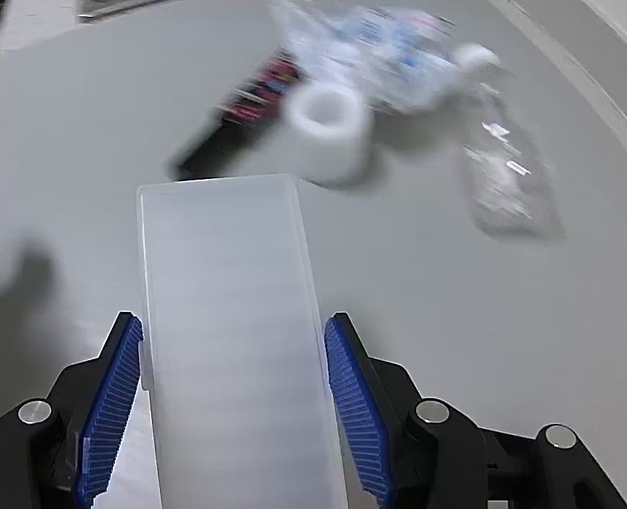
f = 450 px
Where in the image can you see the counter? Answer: 557,378
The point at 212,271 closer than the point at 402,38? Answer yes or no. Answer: yes
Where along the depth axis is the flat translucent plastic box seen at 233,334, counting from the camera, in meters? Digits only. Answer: 0.123
